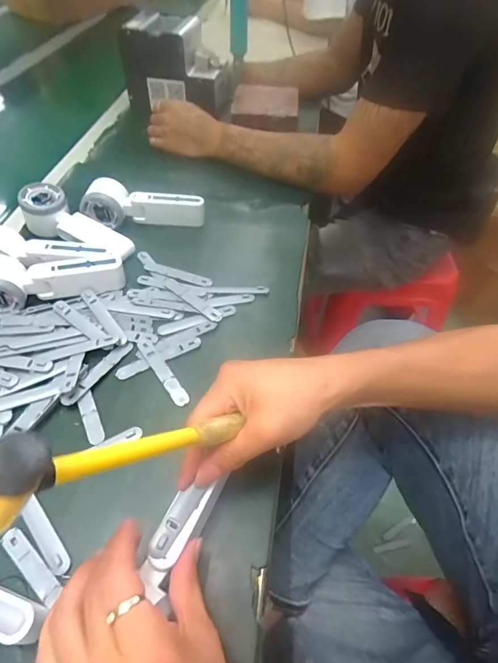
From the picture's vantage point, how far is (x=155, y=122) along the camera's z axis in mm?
707

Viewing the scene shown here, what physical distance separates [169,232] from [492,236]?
1.19 m

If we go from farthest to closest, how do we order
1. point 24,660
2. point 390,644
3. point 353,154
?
point 353,154 → point 390,644 → point 24,660

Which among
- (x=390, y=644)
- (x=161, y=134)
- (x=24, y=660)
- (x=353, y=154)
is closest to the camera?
(x=24, y=660)

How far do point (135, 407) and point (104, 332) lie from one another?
97 mm

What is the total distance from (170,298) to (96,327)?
0.295 ft

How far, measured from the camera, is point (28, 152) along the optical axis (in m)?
1.68

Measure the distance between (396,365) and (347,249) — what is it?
0.51 metres

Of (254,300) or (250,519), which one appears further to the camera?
(254,300)

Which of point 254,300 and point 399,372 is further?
point 254,300

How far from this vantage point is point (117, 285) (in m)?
0.49

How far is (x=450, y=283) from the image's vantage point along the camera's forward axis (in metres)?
0.92

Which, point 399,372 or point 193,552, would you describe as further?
point 399,372

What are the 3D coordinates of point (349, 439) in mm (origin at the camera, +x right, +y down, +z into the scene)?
(103, 111, 407)

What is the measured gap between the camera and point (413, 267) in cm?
84.1

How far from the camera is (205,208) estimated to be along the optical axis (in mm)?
583

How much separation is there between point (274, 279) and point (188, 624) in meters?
0.36

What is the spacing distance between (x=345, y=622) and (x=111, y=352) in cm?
38.3

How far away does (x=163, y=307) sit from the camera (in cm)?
46.6

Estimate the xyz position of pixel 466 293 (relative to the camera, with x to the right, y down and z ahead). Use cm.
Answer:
(67.9, -11.9, 123.3)

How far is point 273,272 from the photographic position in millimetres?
509

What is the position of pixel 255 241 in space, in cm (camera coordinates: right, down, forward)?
(0.9, -12.5, 54.7)

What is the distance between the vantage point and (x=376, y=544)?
98.0 cm
